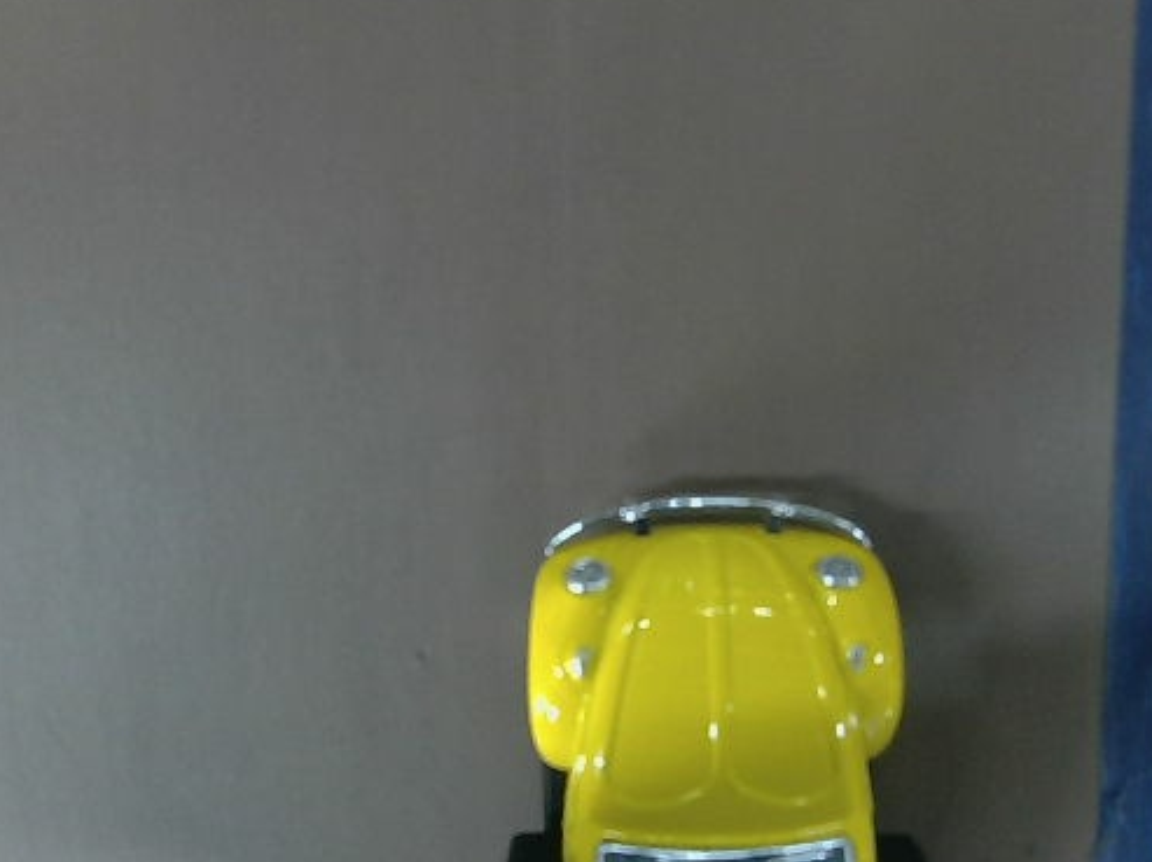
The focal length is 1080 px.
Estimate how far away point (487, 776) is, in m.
0.157
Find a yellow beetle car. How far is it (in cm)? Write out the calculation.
Pixel: (718, 634)
Opposite edges: (564, 781), (868, 781)
Apparent size = 868 - 564 = 304 px
Actual size ≈ 3.6 cm
Distance from the camera = focal length · actual size / apparent size = 1080 · 3.6 / 304 = 12.8 cm
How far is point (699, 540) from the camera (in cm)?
13.8
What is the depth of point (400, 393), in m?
0.150
